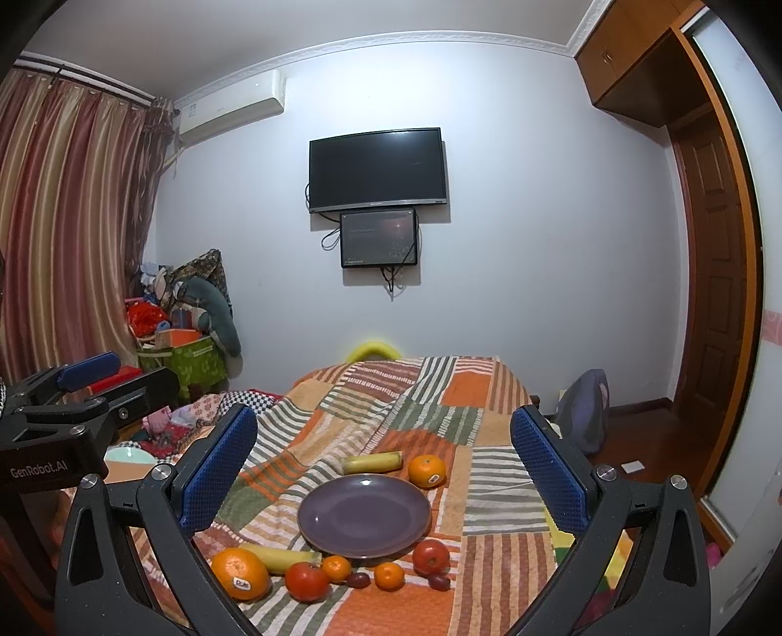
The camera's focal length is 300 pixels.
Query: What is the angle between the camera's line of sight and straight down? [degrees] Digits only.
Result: 78
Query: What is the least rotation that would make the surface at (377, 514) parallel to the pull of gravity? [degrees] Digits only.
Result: 84
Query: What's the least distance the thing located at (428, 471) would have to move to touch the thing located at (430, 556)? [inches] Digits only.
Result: 6
